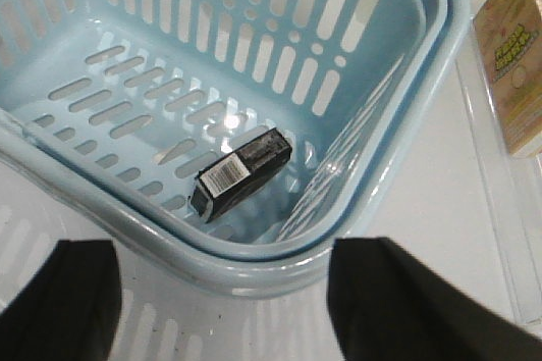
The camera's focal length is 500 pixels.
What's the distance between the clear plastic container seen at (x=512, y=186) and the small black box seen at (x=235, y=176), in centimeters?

Approx. 24.9 centimetres.

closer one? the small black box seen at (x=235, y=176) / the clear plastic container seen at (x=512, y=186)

The small black box.

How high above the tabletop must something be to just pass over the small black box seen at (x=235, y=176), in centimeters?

Approx. 6.3 centimetres.

